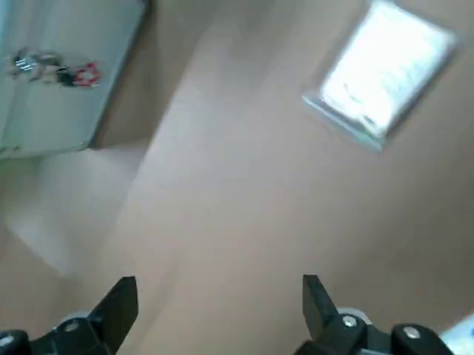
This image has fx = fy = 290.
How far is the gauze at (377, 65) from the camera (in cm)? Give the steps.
Actual size ≈ 8.6 cm
Edges: (347, 44), (419, 96)
Apparent size = √((419 - 347)² + (96 - 44)²) = 89 px
Depth = focal length × actual size / apparent size = 290 × 8.6 / 89 = 28.0 cm
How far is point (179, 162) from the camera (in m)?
0.386
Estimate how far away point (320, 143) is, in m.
0.315
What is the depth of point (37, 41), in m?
0.273
